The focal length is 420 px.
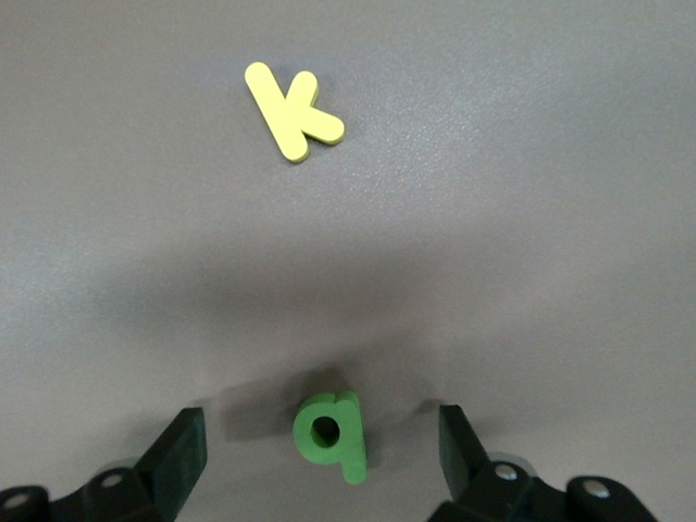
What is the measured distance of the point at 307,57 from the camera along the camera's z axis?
141 mm

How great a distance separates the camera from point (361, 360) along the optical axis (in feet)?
0.501

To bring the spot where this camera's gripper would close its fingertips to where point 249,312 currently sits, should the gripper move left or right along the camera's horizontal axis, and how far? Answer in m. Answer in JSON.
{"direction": "left", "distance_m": 0.025}

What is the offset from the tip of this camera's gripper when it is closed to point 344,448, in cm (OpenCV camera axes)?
(0.9, 0.6, -1.5)

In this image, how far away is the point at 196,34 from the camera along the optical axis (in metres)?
0.140

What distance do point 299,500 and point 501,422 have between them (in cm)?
8.2

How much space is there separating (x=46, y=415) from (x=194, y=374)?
59 mm

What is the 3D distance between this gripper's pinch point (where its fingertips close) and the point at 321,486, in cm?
2.6

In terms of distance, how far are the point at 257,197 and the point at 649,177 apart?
0.136 m

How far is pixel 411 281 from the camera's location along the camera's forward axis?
5.87 inches

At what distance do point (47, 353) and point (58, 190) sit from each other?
60 mm

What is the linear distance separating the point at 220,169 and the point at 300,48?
0.161 feet

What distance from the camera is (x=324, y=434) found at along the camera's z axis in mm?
156

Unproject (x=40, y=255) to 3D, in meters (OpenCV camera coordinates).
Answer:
(-0.111, -0.003, 0.149)

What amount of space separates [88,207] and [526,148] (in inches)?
6.07

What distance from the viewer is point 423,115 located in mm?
143

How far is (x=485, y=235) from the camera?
0.483 ft

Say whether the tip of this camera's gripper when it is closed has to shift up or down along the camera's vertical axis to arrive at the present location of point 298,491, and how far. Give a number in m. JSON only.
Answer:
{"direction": "down", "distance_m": 0.027}

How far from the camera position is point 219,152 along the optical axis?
0.145 m

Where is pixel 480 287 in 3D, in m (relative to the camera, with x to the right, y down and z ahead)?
(0.046, 0.009, 0.149)

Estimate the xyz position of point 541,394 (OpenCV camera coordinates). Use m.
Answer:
(0.070, 0.048, 0.154)

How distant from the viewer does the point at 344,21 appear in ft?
0.458
